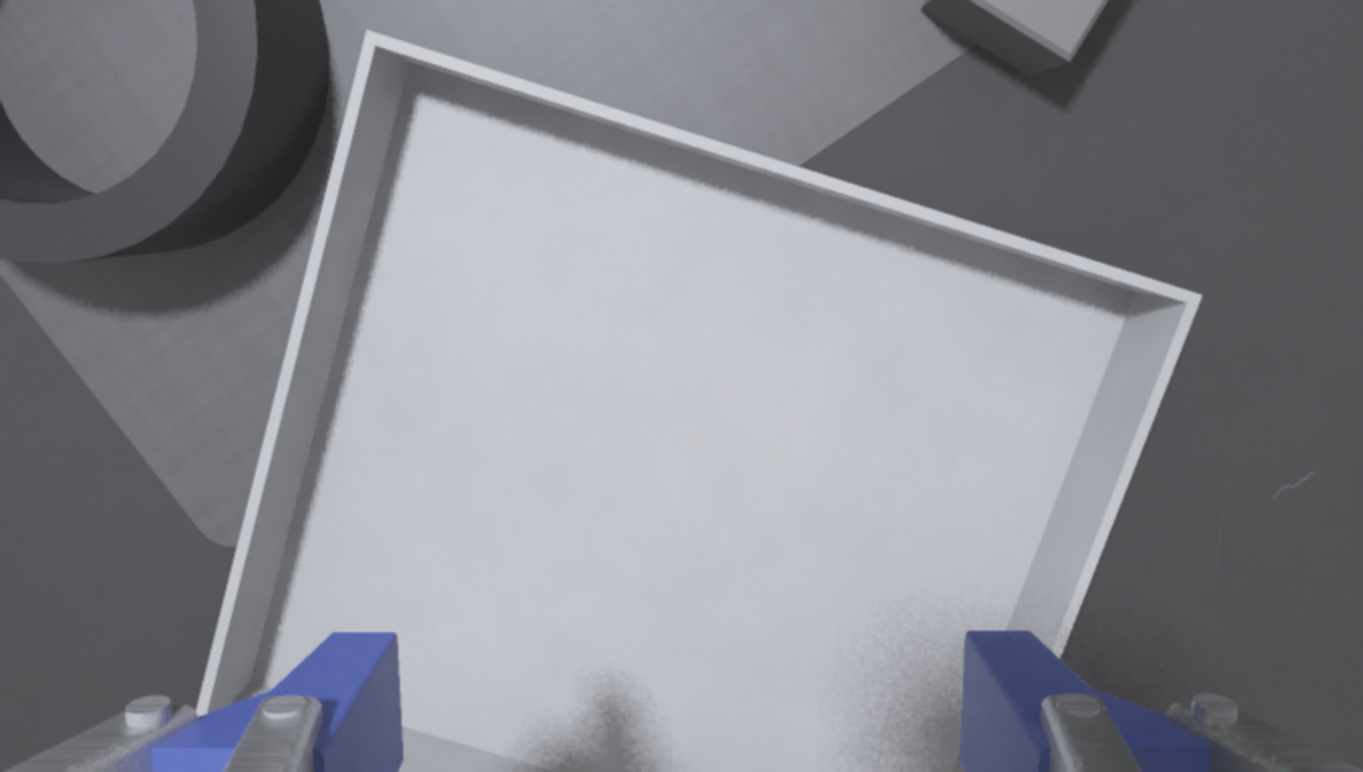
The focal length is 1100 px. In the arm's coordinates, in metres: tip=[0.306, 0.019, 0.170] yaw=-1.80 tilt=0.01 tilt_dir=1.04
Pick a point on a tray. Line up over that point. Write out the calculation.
Tray: at (672, 441)
Spot straight below the gripper: (688, 449)
Gap right in the picture ≈ -0.005 m
Gap up in the picture ≈ 0.002 m
Picture right, in the arm's axes = (cos(yaw), sin(yaw)) = (cos(-1.80), sin(-1.80)) = (-0.227, -0.974)
Picture up, in the arm's axes = (-sin(yaw), cos(yaw)) = (0.974, -0.227)
Move = gap right × picture right + gap up × picture up = -0.005 × (-0.227, -0.974) + 0.002 × (0.974, -0.227) = (0.003, 0.004) m
Goal = tip + move = (0.306, 0.019) + (0.003, 0.004) = (0.309, 0.023) m
Distance to move = √(0.003² + 0.004²) = 0.005 m
Lined up to begin with (within 0.02 m)? 0.005 < 0.02, so yes
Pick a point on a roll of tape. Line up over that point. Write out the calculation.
Roll of tape: at (206, 156)
Spot straight below the gripper: (688, 449)
Gap right in the picture ≈ -0.107 m
Gap up in the picture ≈ 0.077 m
Picture right, in the arm's axes = (cos(yaw), sin(yaw)) = (cos(-1.80), sin(-1.80)) = (-0.227, -0.974)
Picture up, in the arm's axes = (-sin(yaw), cos(yaw)) = (0.974, -0.227)
Move = gap right × picture right + gap up × picture up = -0.107 × (-0.227, -0.974) + 0.077 × (0.974, -0.227) = (0.099, 0.087) m
Goal = tip + move = (0.306, 0.019) + (0.099, 0.087) = (0.405, 0.106) m
Distance to move = √(0.099² + 0.087²) = 0.132 m
Lined up to begin with (within 0.02 m)? 0.132 ≥ 0.02, so no
